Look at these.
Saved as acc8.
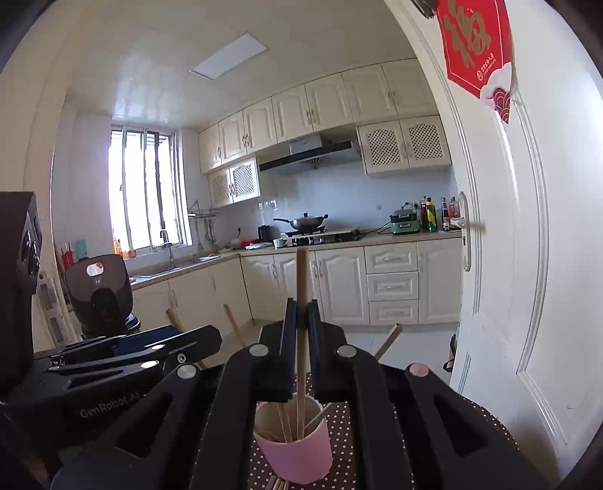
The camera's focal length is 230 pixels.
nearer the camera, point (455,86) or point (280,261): point (455,86)
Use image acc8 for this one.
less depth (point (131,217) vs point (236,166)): point (131,217)
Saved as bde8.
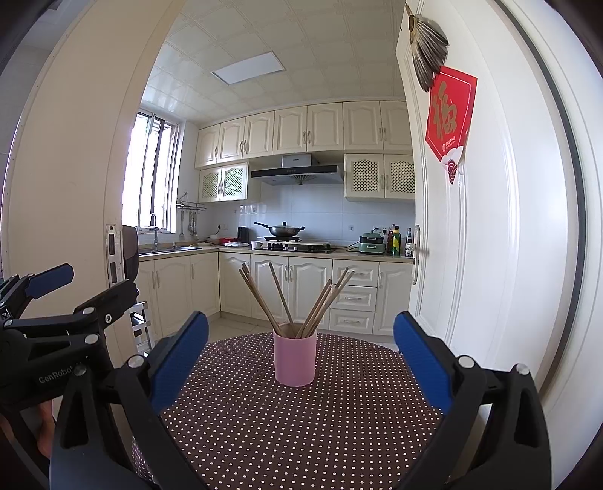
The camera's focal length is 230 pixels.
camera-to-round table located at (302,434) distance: 0.25 m
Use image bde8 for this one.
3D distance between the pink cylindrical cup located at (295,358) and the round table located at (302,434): 0.13 m
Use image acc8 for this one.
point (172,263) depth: 1.68 m
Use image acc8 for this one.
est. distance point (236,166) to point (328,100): 0.95 m
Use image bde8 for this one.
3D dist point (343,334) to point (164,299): 1.38 m
